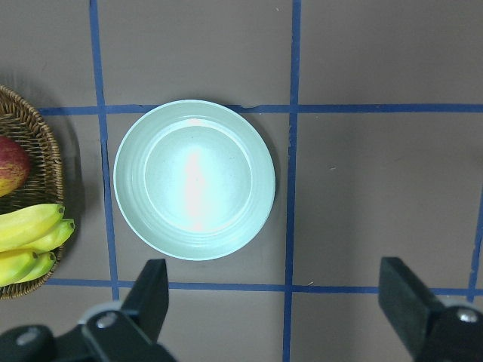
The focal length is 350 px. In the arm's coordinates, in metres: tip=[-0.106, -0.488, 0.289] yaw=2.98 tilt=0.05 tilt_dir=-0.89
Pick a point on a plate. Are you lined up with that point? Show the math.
Plate: pixel (195, 175)
Spot straight below the gripper: (270, 172)
Gap right in the image ~ -0.094 m
Gap up in the image ~ -0.004 m
Image right, in the arm's axes = (cos(yaw), sin(yaw)) = (cos(2.98), sin(2.98)) = (-0.987, 0.161)
Image up, in the arm's axes = (-sin(yaw), cos(yaw)) = (-0.161, -0.987)
Move = gap right * image right + gap up * image up = -0.094 * (-0.987, 0.161) + (-0.004) * (-0.161, -0.987) = (0.093, -0.011) m
New position = tip + move = (-0.106, -0.488) + (0.093, -0.011) = (-0.013, -0.499) m
Length of the move = sqrt(0.093**2 + (-0.011)**2) = 0.094 m
Lined up (within 0.02 m)? 0.094 >= 0.02, so no
